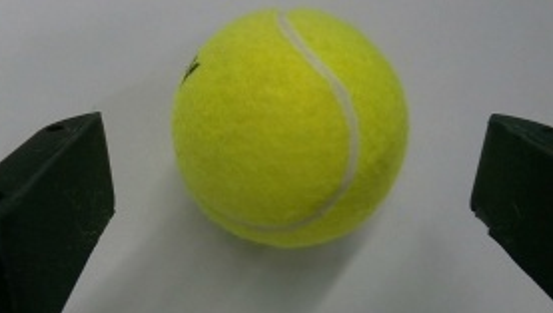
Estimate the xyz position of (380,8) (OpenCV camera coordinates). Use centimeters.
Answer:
(4.8, -6.9, 20.5)

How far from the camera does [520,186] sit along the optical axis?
0.085 m

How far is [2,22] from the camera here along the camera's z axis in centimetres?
16.5

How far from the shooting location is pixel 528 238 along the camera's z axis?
0.083m

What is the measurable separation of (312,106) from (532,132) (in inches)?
1.74

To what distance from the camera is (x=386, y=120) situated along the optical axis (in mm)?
104

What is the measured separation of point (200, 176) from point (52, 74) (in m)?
0.090

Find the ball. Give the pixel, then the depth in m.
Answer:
(290, 130), 0.095 m

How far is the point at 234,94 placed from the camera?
9.7cm

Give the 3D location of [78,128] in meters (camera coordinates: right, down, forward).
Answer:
(-0.040, -0.006, 0.086)

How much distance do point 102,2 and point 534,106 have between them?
19.1 cm

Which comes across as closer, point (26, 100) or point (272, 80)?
point (272, 80)

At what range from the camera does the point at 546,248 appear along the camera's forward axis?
79 millimetres

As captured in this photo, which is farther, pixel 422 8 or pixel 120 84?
pixel 422 8

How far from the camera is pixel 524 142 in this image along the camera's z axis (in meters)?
0.084

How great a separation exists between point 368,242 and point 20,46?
0.481ft

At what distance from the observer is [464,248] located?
156 millimetres

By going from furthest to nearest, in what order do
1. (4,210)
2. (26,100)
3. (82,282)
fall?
(26,100)
(82,282)
(4,210)
